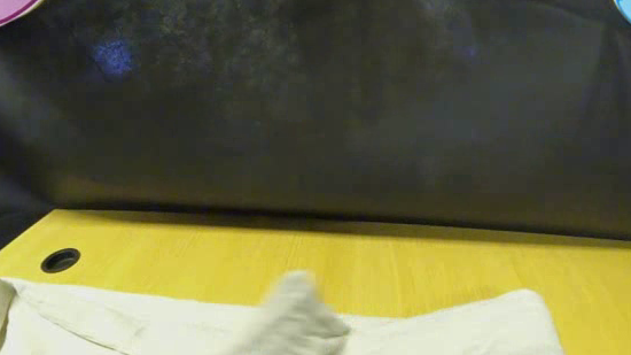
(1) From this vantage point, how far off is point (456, 132)? Roughly is fine. Tell me briefly.
Solution: Looking through the camera, point (456, 132) is about 36 cm away.
(2) From this vantage point, how far off is point (7, 321)? Roughly is fine. Tell me briefly.
Solution: Looking through the camera, point (7, 321) is about 25 cm away.
(3) From this vantage point, how far off is point (49, 224)? Roughly is fine. Tell me briefly.
Solution: Looking through the camera, point (49, 224) is about 44 cm away.
(4) From this vantage point, how far off is point (1, 31)? Roughly is fine. Tell me briefly.
Solution: Looking through the camera, point (1, 31) is about 30 cm away.
(5) From this vantage point, how far off is point (147, 80)? Roughly is fine. Tell me briefly.
Solution: Looking through the camera, point (147, 80) is about 35 cm away.
(6) From this vantage point, how far off is point (246, 275)? Roughly is fine. Tell me briefly.
Solution: Looking through the camera, point (246, 275) is about 35 cm away.
(7) How far is point (203, 121) from me, looking through this camera? Roughly is fine. Tell me briefly.
Solution: From the lens, point (203, 121) is about 37 cm away.
(8) Could you tell me how far apart point (7, 321) and point (456, 132) really are? Roughly is fine. Tell me briefly.
Solution: Point (7, 321) and point (456, 132) are 51 cm apart.
